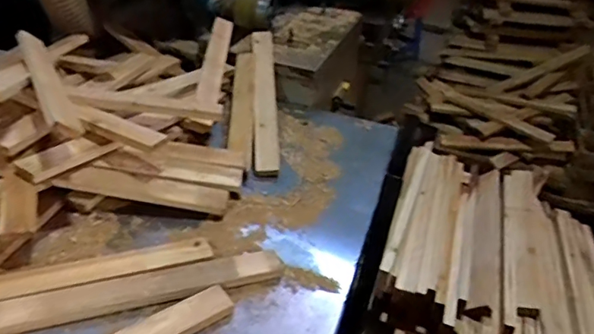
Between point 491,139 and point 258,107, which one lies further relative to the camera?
point 491,139

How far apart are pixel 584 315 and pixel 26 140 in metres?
1.169

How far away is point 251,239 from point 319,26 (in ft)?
3.366

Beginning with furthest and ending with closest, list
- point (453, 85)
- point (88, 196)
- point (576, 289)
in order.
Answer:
point (453, 85), point (576, 289), point (88, 196)

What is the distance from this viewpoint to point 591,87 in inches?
90.68

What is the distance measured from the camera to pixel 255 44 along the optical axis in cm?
152.1

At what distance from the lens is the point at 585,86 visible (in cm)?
234.1

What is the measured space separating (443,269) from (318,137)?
1.615 ft

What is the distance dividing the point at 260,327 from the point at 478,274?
0.522 meters

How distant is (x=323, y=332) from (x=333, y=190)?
0.403 meters

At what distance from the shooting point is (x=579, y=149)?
7.245ft

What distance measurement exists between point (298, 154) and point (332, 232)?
0.981 ft

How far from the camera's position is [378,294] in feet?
3.374

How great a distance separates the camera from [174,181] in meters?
1.034

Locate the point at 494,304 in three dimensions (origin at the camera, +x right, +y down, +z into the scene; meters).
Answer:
(0.392, 0.273, 1.023)

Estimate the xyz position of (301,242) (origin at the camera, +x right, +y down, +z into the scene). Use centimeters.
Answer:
(0.8, 14.4, 98.7)

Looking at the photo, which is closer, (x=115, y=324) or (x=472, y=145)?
(x=115, y=324)

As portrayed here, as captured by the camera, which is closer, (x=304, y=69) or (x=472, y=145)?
(x=304, y=69)

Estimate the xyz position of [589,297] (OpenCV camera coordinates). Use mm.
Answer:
(654, 293, 1154)

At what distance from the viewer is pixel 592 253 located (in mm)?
1286

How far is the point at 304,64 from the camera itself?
61.78 inches

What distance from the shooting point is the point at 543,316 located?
40.14 inches

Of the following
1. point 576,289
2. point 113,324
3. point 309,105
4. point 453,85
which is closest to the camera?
point 113,324
